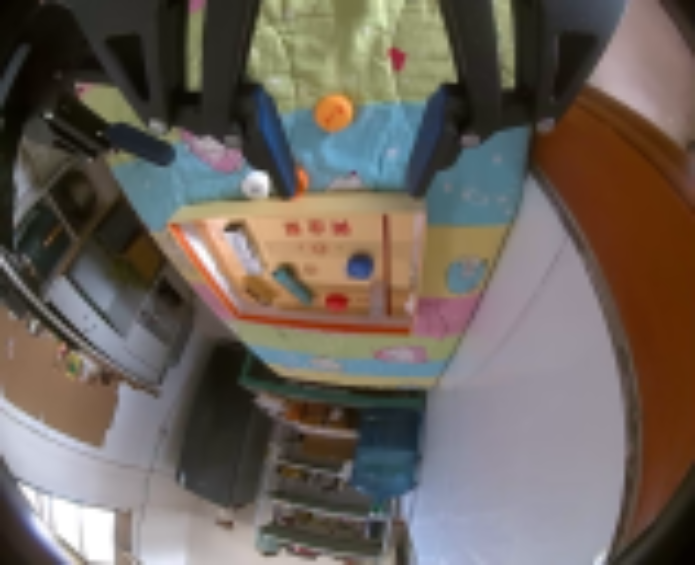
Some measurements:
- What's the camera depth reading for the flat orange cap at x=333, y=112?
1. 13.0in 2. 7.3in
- 2.
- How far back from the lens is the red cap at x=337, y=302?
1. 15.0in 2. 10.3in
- 1.
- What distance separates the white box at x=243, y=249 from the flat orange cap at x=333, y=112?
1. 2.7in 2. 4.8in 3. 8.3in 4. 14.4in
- 3.
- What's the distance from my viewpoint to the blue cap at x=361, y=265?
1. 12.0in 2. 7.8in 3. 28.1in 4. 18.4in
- 1.
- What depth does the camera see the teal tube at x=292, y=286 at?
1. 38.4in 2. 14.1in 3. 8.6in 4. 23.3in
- 2.
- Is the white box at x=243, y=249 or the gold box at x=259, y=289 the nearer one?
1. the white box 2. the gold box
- 1.
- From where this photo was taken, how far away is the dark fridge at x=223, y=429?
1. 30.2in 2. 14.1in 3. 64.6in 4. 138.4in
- 3.
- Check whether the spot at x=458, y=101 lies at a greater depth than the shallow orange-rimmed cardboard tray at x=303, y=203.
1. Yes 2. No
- 2.
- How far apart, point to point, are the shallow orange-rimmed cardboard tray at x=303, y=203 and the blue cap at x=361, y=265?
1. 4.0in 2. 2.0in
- 1.
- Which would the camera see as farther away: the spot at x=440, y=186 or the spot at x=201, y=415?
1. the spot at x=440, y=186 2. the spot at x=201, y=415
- 2.
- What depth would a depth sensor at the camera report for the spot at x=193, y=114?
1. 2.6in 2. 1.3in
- 1.
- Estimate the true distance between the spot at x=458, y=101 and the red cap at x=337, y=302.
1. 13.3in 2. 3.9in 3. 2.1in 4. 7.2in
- 1.
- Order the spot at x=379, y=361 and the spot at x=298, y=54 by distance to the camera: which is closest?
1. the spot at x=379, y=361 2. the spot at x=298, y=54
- 2.
